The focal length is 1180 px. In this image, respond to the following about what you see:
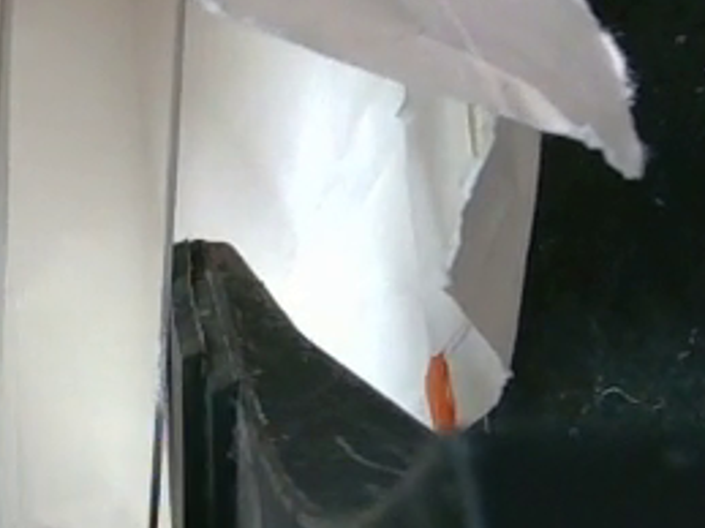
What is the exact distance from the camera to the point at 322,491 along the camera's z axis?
72 millimetres

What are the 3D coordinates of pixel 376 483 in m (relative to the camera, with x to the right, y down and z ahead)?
(0.001, 0.014, 0.077)

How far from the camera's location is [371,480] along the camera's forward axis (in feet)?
0.253

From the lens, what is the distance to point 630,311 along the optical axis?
0.214m

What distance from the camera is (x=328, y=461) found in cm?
8.0

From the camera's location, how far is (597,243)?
8.58 inches

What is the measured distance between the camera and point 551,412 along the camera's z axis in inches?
9.15

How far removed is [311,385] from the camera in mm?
96

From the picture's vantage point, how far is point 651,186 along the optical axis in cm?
20.7

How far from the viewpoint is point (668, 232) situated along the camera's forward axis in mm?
206
